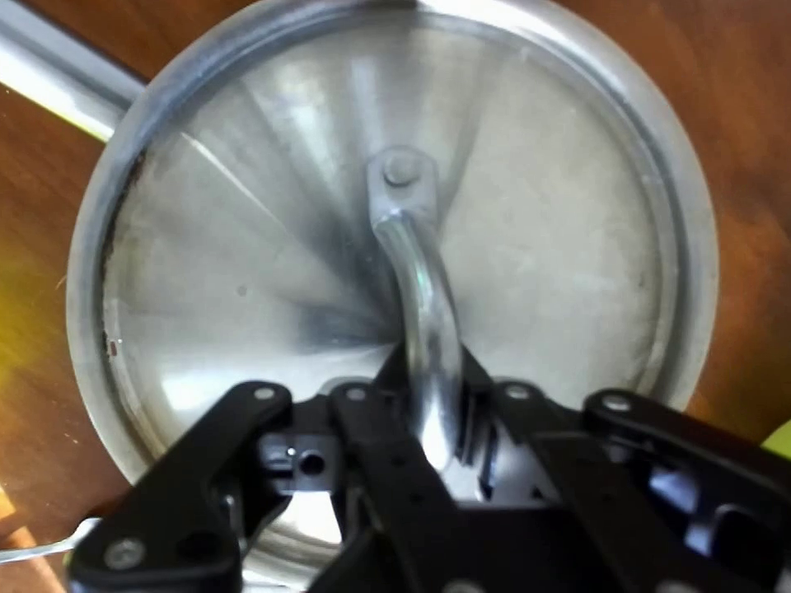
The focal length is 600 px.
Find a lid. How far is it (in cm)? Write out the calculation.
Position in the image: (230, 277)
Edge pixels: (72, 257), (701, 174)
Size in pixels = sqrt((701 - 72)^2 + (257 - 174)^2) = 634 px
Actual size: about 17.5 cm
Distance from the camera = focal length * actual size / size in pixels = 600 * 17.5 / 634 = 16.6 cm
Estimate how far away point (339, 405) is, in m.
0.12
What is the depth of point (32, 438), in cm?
32.2
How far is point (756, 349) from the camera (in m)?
0.30
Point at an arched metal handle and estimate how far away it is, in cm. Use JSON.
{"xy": [401, 170], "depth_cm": 16.3}
